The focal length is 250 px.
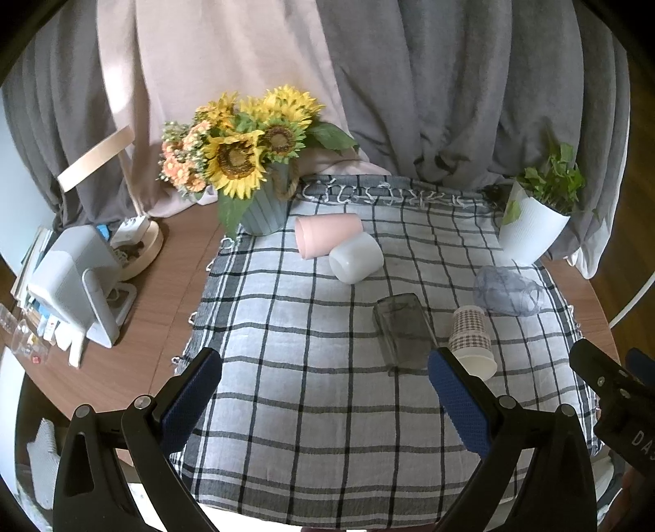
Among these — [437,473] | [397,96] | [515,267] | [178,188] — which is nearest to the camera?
[437,473]

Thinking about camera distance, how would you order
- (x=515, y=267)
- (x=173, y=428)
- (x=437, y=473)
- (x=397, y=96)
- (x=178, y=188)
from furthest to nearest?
(x=515, y=267) > (x=397, y=96) > (x=178, y=188) > (x=437, y=473) > (x=173, y=428)

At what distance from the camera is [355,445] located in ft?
0.816

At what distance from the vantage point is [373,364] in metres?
0.317

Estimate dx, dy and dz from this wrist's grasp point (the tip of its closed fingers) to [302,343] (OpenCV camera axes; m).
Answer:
(-0.031, 0.058, 0.209)

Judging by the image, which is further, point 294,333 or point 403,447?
point 294,333

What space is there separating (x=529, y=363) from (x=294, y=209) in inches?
21.70

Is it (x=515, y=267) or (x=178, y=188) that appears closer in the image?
(x=178, y=188)

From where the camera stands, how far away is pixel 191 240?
50.1cm

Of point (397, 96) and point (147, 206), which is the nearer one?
point (397, 96)

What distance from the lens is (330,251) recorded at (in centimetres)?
38.5

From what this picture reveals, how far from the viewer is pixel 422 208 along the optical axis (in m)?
0.526

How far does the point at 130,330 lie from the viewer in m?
0.354

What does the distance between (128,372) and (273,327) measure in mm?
274

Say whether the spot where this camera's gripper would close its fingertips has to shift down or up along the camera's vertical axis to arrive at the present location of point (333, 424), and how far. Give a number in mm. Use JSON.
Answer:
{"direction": "down", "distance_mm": 145}

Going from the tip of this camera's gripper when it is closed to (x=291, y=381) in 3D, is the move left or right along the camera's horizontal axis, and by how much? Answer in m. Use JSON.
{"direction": "left", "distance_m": 0.043}

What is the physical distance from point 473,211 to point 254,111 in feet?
1.697

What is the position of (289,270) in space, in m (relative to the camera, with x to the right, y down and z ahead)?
(-0.061, -0.011, 0.426)

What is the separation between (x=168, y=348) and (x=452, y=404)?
1.317 ft

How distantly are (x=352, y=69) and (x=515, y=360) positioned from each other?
59.1 centimetres

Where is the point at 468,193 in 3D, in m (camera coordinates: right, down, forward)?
(0.345, -0.200, 0.512)

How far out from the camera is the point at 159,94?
1.048 feet

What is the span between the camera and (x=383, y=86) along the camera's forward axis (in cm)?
35.0

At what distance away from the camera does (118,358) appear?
31.6cm

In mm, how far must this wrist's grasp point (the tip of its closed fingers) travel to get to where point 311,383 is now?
201

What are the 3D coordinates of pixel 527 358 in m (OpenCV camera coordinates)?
(0.327, 0.132, 0.293)

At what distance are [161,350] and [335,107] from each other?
553 millimetres
